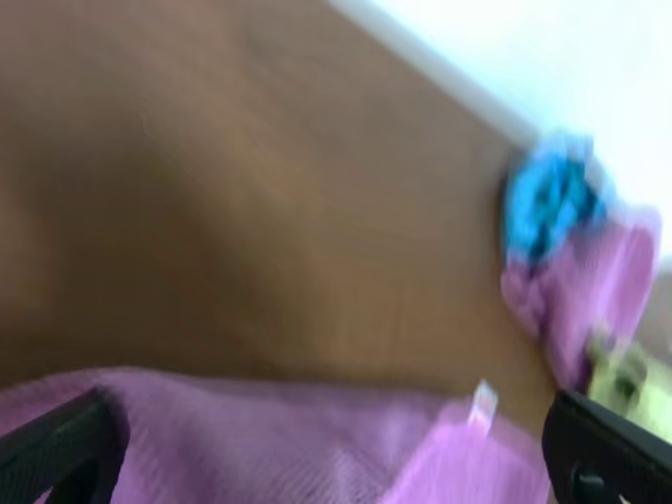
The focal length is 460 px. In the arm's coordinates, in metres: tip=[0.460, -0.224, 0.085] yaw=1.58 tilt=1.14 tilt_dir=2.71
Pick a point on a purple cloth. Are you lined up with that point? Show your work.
Purple cloth: at (240, 441)
Where the gripper would land if lowered straight down: (141, 446)
Error right in the image ~ 0.038 m
Error up in the image ~ 0.006 m
Image right, in the arm's axes = (cos(yaw), sin(yaw)) = (cos(1.58), sin(1.58)) = (-0.009, 1.000)
Image up, in the arm's axes = (-sin(yaw), cos(yaw)) = (-1.000, -0.009)
Move = error right * image right + error up * image up = 0.038 * (-0.009, 1.000) + 0.006 * (-1.000, -0.009) = (-0.006, 0.038) m
New position = tip + move = (0.460, -0.224) + (-0.006, 0.038) = (0.454, -0.186) m
Length of the move = sqrt((-0.006)**2 + 0.038**2) = 0.038 m
Lined up (within 0.02 m)? 0.038 >= 0.02, so no
